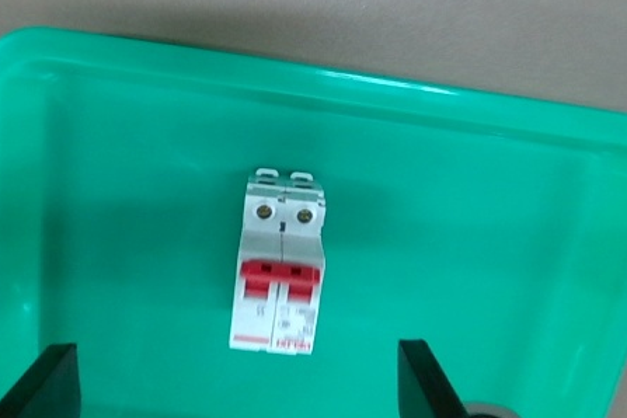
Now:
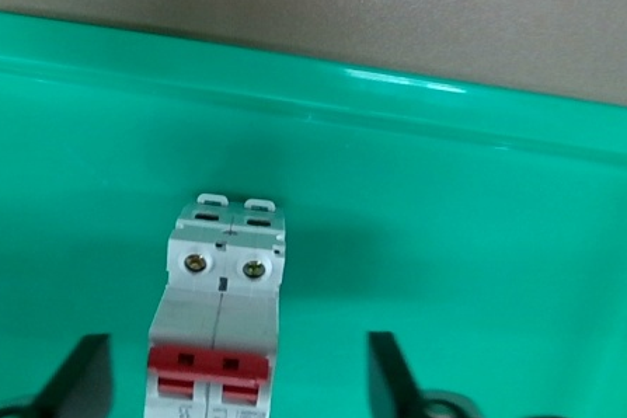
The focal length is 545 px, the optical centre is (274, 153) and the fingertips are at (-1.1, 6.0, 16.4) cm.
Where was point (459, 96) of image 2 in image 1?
[447, 96]
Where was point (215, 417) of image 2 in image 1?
[281, 313]
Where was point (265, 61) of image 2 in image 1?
[309, 72]
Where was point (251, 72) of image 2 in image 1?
[301, 79]
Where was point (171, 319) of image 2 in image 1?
[251, 246]
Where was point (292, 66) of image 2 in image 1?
[328, 75]
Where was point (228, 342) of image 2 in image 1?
[292, 259]
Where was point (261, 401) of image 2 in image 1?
[313, 302]
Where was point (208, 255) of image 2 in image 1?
[273, 206]
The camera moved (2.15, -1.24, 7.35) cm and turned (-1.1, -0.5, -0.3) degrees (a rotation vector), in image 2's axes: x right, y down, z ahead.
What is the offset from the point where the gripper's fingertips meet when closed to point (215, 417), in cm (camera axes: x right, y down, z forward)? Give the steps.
In image 1: (281, 313)
Lens distortion: small
Corrected for the turn = (281, 313) rotated by (1.1, 0.5, 0.3) degrees = (285, 302)
Disparity in y = 302 - 417 = -115 px
Pixels from centre = 302 - 153 = 149 px
Depth = (focal length * move down - pixels from centre * move ahead) / disparity = (545 * (-1.24) - 149 * 7.35) / (-115) = (-675.8 - 1095.15) / (-115) = -1770.95 / (-115) = 15.4 cm
Right of the camera = (x - centre x) * depth / focal length = (215 - 274) * 15.4 / 545 = -1.7 cm
Down from the camera = (y - centre y) * depth / focal length = (417 - 153) * 15.4 / 545 = 7.5 cm
From the fingertips = (right, down, depth) - fingertips = (-1.7, 7.5, 15.4) - (-1.1, 6.0, 16.4) = (-0.6, 1.5, -1.0) cm
Between the fingers? maybe
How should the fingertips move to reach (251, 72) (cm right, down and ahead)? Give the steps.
In image 1: (301, 79)
Lens distortion: small
Corrected for the turn = (301, 79) rotated by (1.1, 0.5, 0.3) degrees = (306, 68)
Disparity in x = 306 - 251 = 55 px
Pixels from centre = 306 - 274 = 32 px
Depth = (focal length * move right - pixels from centre * move ahead) / disparity = (545 * 2.15 - 32 * 7.35) / 55 = (1171.75 - 235.2) / 55 = 936.55 / 55 = 17.0 cm
Right of the camera = (x - centre x) * depth / focal length = (251 - 274) * 17.0 / 545 = -0.7 cm
Down from the camera = (y - centre y) * depth / focal length = (72 - 153) * 17.0 / 545 = -2.5 cm
From the fingertips = (right, down, depth) - fingertips = (-0.7, -2.5, 17.0) - (-1.1, 6.0, 16.4) = (0.4, -8.5, 0.6) cm
Between the fingers? no
